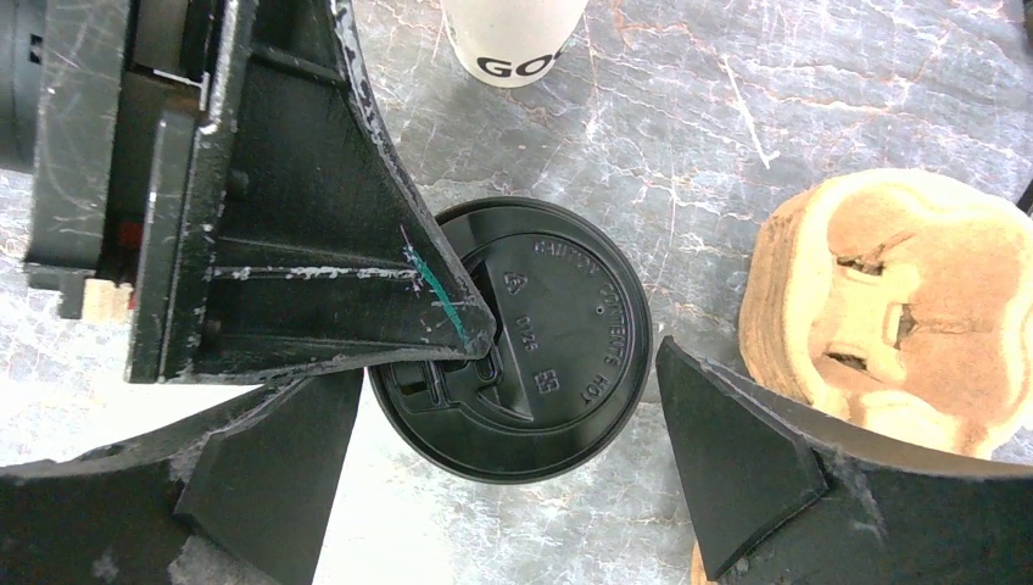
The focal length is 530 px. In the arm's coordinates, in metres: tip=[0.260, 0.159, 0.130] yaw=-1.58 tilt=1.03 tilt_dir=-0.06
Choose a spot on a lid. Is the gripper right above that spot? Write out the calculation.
Lid: pixel (511, 414)
Going straight down, the gripper lands at: (492, 359)
Offset right in the image ≈ 0.001 m
Offset up in the image ≈ -0.018 m
Image right, in the arm's axes = (cos(yaw), sin(yaw)) = (cos(-1.58), sin(-1.58)) = (-0.009, -1.000)
Image up, in the arm's axes = (-sin(yaw), cos(yaw)) = (1.000, -0.009)
Move = offset right * image right + offset up * image up = 0.001 * (-0.009, -1.000) + (-0.018) * (1.000, -0.009) = (-0.018, -0.001) m
Target = tip + move = (0.260, 0.159) + (-0.018, -0.001) = (0.242, 0.158) m
Distance to move = sqrt((-0.018)^2 + (-0.001)^2) = 0.018 m
Lined up (within 0.02 m)? 0.018 < 0.02, so yes
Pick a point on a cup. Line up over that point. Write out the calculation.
Cup: pixel (507, 33)
Going straight down, the gripper lands at: (492, 359)
Offset right in the image ≈ 0.004 m
Offset up in the image ≈ 0.138 m
Image right, in the arm's axes = (cos(yaw), sin(yaw)) = (cos(-1.58), sin(-1.58)) = (-0.009, -1.000)
Image up, in the arm's axes = (-sin(yaw), cos(yaw)) = (1.000, -0.009)
Move = offset right * image right + offset up * image up = 0.004 * (-0.009, -1.000) + 0.138 * (1.000, -0.009) = (0.138, -0.005) m
Target = tip + move = (0.260, 0.159) + (0.138, -0.005) = (0.398, 0.154) m
Distance to move = sqrt(0.138^2 + (-0.005)^2) = 0.138 m
Lined up already (within 0.02 m)? 0.138 >= 0.02, so no
